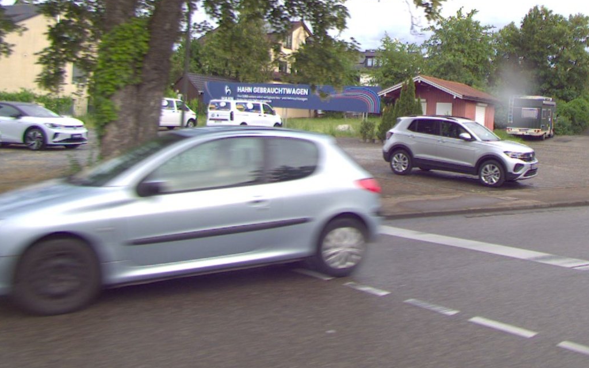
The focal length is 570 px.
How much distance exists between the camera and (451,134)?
548 inches

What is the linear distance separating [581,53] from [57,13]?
5513 cm

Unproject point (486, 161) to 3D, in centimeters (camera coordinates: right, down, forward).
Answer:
(468, -51, 1336)

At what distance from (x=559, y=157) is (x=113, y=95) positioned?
17.1m

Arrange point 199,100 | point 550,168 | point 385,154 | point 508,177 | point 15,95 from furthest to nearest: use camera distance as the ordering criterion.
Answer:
point 199,100 > point 15,95 > point 550,168 > point 508,177 > point 385,154

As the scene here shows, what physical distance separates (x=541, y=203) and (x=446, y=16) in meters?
52.8

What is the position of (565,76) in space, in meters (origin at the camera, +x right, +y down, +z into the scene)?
(29.82, -11.24, 58.12)

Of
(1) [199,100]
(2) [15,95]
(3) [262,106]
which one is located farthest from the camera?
(1) [199,100]

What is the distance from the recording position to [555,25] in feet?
183

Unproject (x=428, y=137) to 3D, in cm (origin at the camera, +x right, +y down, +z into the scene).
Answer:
(347, -114, 1429)

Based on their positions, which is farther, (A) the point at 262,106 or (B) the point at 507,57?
(B) the point at 507,57

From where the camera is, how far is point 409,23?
447 inches

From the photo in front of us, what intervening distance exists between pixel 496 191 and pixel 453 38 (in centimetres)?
5080

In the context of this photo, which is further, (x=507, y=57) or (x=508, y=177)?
(x=507, y=57)

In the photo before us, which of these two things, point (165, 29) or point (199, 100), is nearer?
point (165, 29)

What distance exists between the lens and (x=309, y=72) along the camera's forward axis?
45.9 feet

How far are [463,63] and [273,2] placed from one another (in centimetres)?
3784

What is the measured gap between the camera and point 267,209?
5.26 metres

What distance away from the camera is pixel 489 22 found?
5830 centimetres

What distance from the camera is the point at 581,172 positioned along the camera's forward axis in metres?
15.9

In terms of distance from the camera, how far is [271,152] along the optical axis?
575 centimetres

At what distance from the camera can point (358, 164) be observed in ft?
19.1

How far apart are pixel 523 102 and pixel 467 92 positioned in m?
10.9
